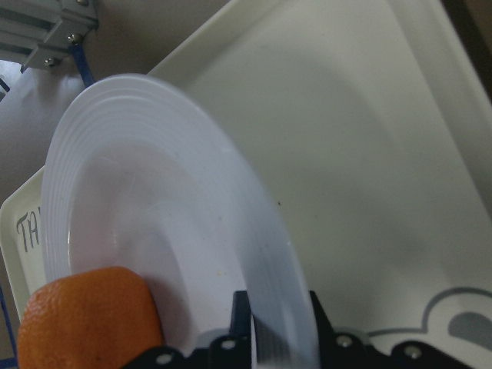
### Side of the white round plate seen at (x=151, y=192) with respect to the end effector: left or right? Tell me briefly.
Left, no doubt.

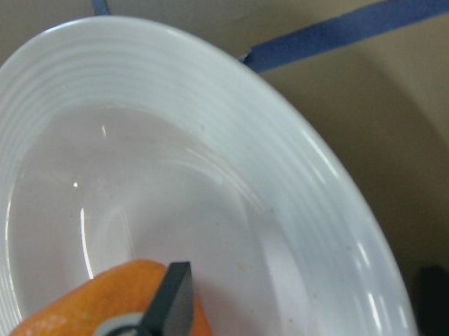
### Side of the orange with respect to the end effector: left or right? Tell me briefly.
Left, no doubt.

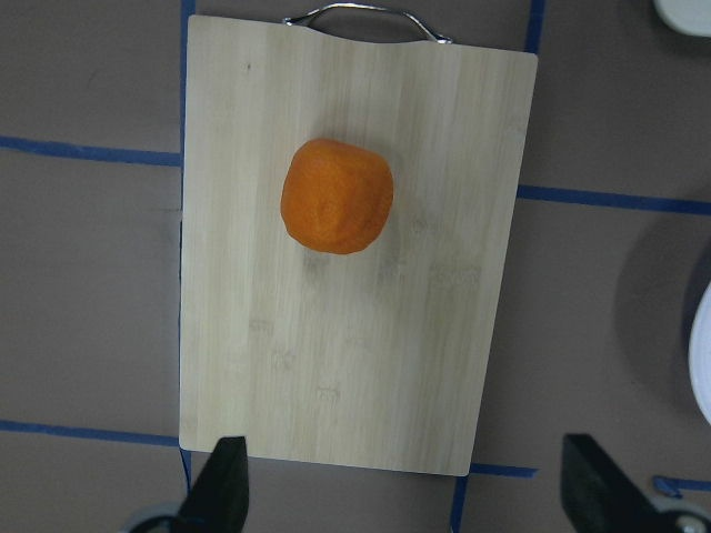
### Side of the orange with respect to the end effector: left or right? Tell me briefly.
Left, no doubt.

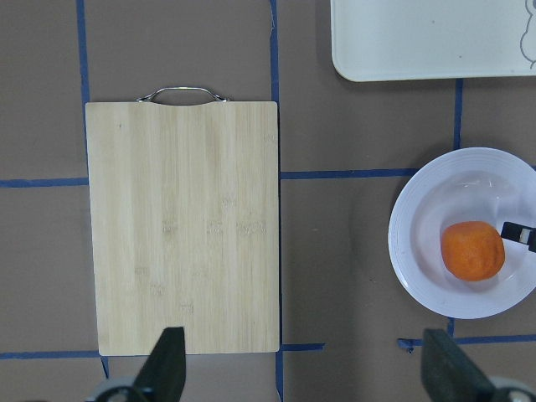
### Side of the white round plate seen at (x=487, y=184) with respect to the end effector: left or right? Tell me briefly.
Right, no doubt.

